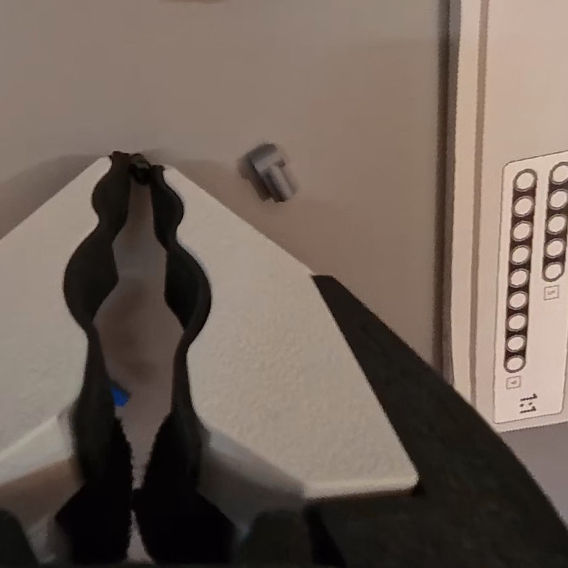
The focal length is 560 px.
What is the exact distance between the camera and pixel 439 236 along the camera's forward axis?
190mm

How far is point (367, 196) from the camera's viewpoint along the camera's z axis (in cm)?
17.6

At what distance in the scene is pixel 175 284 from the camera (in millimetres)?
107

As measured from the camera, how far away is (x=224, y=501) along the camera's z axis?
0.247 feet

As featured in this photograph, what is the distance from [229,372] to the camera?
8.0 centimetres

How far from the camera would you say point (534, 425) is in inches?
9.11

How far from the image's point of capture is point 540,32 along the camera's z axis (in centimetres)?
16.5

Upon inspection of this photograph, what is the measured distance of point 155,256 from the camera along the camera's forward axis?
6.47 inches

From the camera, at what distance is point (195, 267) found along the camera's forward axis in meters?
0.097
